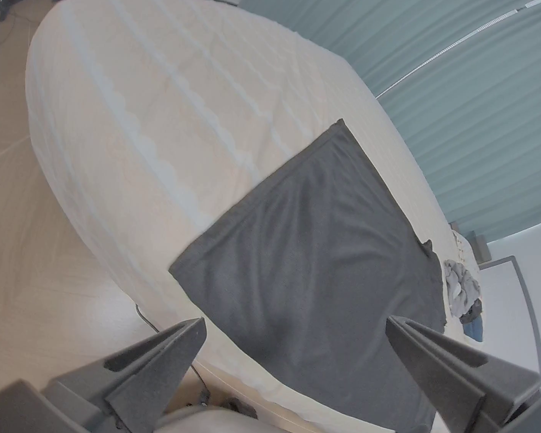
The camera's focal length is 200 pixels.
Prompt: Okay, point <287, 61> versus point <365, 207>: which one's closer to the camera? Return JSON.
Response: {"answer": "point <365, 207>"}

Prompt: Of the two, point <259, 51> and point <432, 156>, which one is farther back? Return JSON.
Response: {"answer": "point <432, 156>"}

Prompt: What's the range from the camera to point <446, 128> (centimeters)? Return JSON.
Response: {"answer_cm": 107.7}

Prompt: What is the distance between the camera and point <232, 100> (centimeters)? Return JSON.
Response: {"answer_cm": 22.5}

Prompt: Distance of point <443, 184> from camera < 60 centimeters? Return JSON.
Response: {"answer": false}

